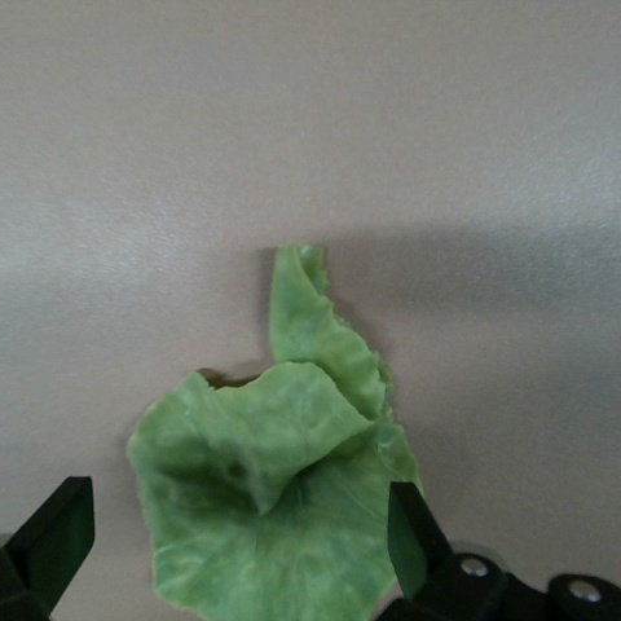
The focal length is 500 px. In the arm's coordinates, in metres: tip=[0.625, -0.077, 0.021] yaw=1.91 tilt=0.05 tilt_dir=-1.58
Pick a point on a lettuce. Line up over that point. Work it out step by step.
Lettuce: pixel (276, 498)
Where the gripper would land: (246, 485)
Error right in the picture ≈ 0.010 m
Error up in the picture ≈ -0.006 m
Picture right, in the arm's axes = (cos(yaw), sin(yaw)) = (cos(1.91), sin(1.91)) = (-0.333, 0.943)
Picture up, in the arm's axes = (-sin(yaw), cos(yaw)) = (-0.943, -0.333)
Move = error right * picture right + error up * picture up = 0.010 * (-0.333, 0.943) + (-0.006) * (-0.943, -0.333) = (0.002, 0.011) m
Target = tip + move = (0.625, -0.077) + (0.002, 0.011) = (0.627, -0.066) m
Length of the move = sqrt(0.002^2 + 0.011^2) = 0.011 m
Lined up before moving (within 0.02 m)? 0.011 < 0.02, so yes
